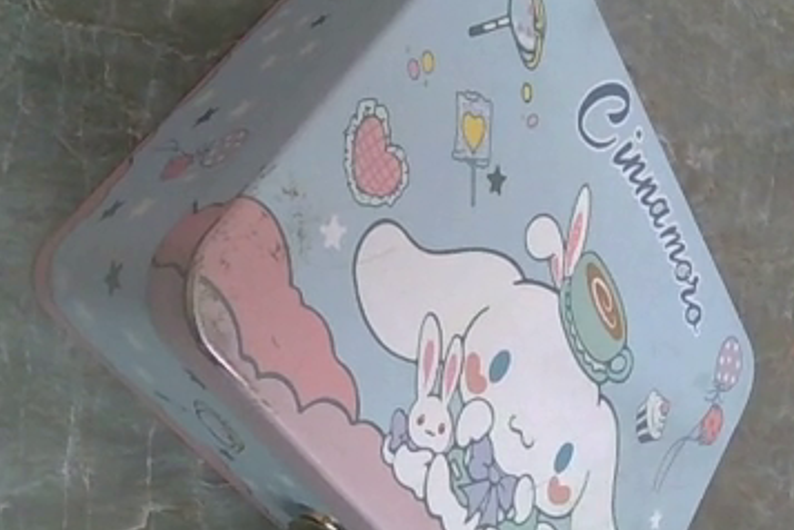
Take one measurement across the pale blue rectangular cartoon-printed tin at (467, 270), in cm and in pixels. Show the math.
True size ≈ 18.0 cm
Edges: (236, 50), (701, 492)
Size in the image = √((701 - 236)² + (492 - 50)²) = 642 px
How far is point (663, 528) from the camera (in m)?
0.247
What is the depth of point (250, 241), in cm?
14.8
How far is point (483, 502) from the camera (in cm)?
19.4
